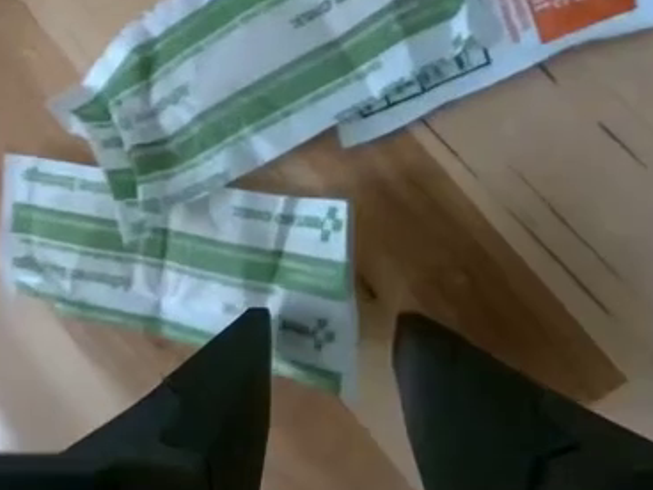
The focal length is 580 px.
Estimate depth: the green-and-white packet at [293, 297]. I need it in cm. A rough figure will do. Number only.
12
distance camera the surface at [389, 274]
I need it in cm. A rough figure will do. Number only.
11
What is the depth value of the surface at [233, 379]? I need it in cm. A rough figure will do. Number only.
7
